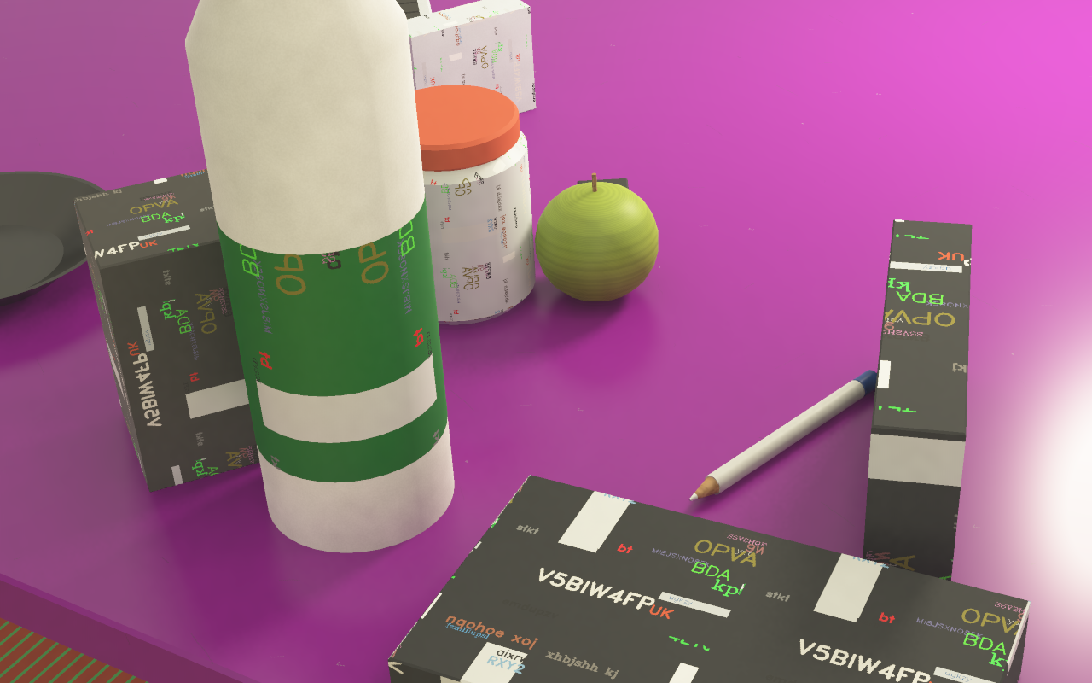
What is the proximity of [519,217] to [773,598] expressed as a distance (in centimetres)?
30.6

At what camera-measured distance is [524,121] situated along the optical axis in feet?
3.693

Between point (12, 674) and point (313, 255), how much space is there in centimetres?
110.8

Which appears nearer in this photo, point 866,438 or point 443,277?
point 866,438

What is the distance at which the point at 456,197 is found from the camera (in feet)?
2.851

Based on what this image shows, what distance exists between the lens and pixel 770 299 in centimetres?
92.3

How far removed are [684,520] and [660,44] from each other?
1.936ft

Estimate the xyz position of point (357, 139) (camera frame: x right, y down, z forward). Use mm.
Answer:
(-73, -78, 658)

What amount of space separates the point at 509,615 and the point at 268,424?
5.86 inches

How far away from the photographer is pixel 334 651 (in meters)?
0.708

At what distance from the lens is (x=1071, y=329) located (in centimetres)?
88.3

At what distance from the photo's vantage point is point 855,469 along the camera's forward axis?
0.793 metres

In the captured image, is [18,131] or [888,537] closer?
[888,537]

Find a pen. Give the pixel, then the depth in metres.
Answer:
[787,435], 0.804 metres

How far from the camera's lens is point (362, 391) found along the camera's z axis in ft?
2.349

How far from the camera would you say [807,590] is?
0.666 meters

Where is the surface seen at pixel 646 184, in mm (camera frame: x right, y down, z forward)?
(62, -96, 1042)

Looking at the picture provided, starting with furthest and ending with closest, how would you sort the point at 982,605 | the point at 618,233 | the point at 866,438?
the point at 618,233 > the point at 866,438 > the point at 982,605
